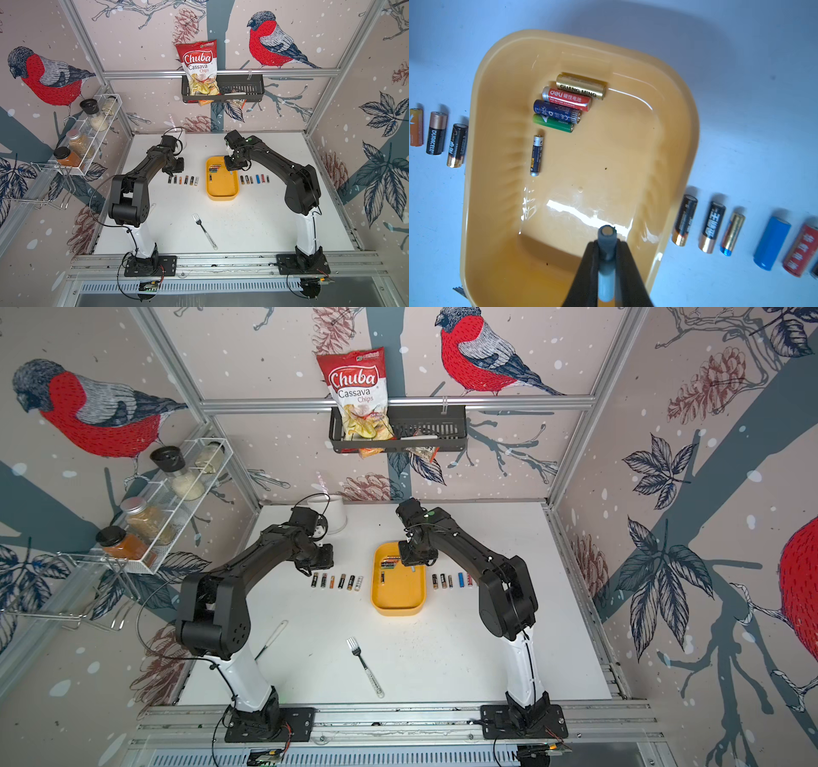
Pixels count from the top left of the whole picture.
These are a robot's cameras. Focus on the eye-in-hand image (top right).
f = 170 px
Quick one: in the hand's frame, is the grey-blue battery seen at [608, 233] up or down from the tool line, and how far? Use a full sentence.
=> In the gripper frame, the vertical correction needed to align with the grey-blue battery seen at [608, 233] is 14 millimeters up.
